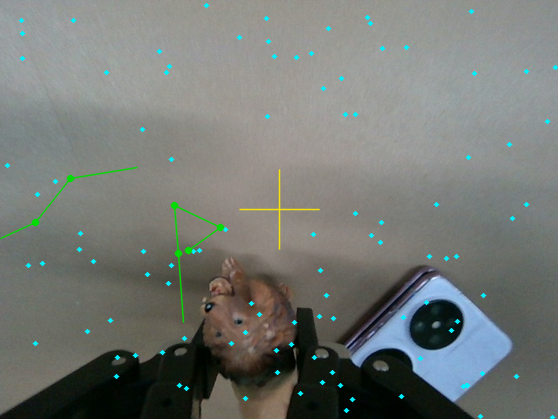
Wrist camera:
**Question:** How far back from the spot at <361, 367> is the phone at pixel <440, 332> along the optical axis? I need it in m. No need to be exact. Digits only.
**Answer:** 0.08

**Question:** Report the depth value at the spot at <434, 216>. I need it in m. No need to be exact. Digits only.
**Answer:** 0.19

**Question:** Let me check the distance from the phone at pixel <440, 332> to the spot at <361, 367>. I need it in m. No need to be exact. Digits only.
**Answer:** 0.10

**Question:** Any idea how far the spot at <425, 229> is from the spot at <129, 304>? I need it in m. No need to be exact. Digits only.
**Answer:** 0.17

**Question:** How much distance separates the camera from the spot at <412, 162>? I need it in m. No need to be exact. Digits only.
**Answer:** 0.18

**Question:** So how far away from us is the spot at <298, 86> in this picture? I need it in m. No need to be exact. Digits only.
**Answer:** 0.17

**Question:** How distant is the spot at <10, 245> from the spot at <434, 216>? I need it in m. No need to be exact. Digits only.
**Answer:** 0.23

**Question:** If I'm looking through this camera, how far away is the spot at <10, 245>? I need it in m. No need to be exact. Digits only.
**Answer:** 0.18

